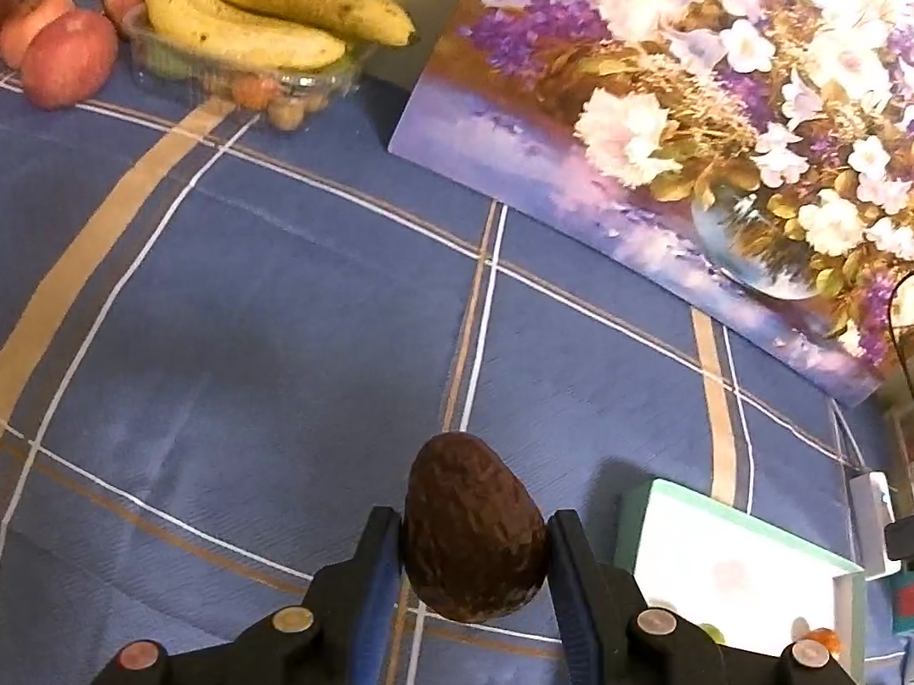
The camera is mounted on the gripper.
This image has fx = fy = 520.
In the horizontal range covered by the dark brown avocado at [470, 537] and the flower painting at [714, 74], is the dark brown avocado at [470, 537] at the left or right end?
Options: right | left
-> left
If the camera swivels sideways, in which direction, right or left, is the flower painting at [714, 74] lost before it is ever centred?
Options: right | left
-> left
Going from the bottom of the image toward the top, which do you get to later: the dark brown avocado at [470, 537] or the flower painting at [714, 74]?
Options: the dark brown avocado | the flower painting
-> the flower painting
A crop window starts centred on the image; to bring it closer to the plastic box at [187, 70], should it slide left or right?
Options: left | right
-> left
